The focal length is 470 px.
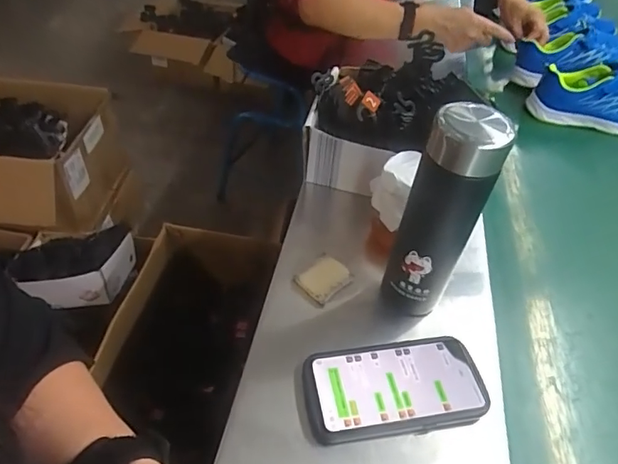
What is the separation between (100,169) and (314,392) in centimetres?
103.3

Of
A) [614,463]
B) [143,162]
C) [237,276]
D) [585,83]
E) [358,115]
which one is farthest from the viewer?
[143,162]

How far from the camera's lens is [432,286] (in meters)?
0.475

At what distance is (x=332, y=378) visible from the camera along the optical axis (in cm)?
44.5

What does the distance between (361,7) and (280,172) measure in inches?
31.05

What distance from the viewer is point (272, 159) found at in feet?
5.153

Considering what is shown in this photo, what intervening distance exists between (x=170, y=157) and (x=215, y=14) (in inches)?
31.56

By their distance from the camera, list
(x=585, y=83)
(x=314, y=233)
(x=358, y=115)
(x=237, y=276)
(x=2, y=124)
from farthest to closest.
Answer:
(x=2, y=124) > (x=237, y=276) > (x=585, y=83) > (x=314, y=233) > (x=358, y=115)

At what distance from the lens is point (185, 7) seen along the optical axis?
88.57 inches

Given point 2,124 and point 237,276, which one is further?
point 2,124

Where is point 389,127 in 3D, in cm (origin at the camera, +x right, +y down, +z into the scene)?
(9.7, -12.6, 56.9)

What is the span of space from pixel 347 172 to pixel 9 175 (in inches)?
32.51

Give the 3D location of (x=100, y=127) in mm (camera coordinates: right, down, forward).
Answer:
(-536, -269, 1187)

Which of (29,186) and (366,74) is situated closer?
(366,74)

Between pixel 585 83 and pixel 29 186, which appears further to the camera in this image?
pixel 29 186

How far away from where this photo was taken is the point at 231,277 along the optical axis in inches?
37.43

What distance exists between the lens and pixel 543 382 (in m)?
0.496

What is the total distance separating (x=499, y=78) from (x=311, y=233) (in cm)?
70.1

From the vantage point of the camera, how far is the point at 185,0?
2.238 meters

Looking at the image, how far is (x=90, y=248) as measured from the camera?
1.062 metres

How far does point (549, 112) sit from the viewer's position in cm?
81.4

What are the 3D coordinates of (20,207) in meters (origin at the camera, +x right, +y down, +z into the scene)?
(-0.649, -0.056, 1.045)
